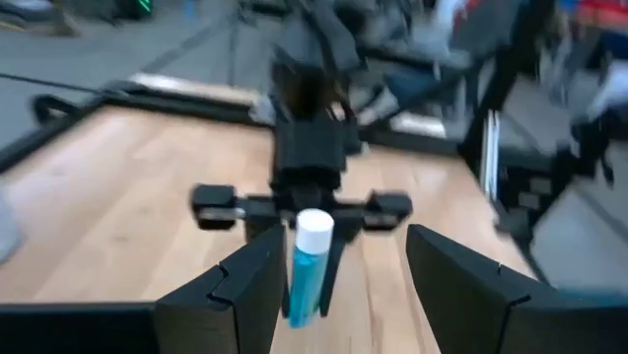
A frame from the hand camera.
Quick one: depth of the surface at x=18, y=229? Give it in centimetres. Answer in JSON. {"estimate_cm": 34.1}
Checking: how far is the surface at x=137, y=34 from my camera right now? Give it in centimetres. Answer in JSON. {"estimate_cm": 365.4}
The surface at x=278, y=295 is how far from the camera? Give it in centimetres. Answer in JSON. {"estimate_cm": 9.3}
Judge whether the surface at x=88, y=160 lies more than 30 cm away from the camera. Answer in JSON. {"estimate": true}
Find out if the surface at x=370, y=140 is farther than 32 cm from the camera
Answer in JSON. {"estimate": true}
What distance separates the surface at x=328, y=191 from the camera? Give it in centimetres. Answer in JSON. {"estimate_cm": 26.8}
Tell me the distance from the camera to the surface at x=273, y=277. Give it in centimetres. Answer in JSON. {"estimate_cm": 8.5}
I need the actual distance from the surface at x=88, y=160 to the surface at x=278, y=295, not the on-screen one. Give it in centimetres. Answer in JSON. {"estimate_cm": 50.5}
